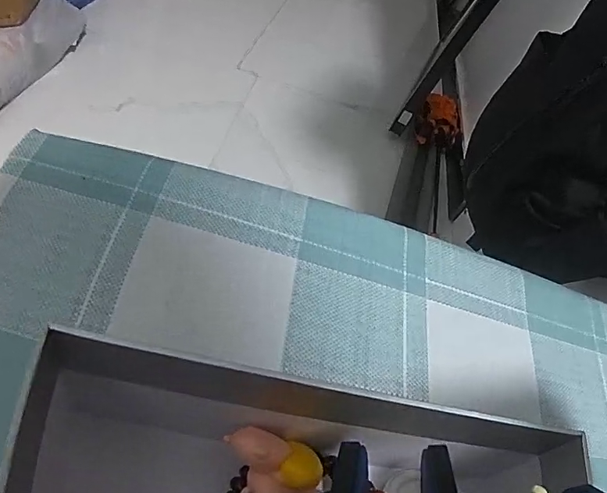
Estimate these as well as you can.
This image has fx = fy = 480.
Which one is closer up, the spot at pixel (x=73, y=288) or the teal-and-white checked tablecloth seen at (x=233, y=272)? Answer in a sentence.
When the spot at pixel (x=73, y=288) and the teal-and-white checked tablecloth seen at (x=233, y=272) are compared by distance to the camera, the closer is the spot at pixel (x=73, y=288).
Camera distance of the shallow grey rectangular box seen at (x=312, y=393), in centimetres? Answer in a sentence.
The shallow grey rectangular box seen at (x=312, y=393) sits 12.9 centimetres from the camera.
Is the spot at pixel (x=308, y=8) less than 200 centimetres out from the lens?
yes
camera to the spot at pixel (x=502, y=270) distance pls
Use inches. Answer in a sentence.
Relative to the camera, the spot at pixel (x=502, y=270) sits at a depth of 10.9 inches.
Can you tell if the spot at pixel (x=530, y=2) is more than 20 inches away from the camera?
yes
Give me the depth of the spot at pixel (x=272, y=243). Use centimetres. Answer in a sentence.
From where the picture was taken, the spot at pixel (x=272, y=243) is about 23.2 centimetres away.
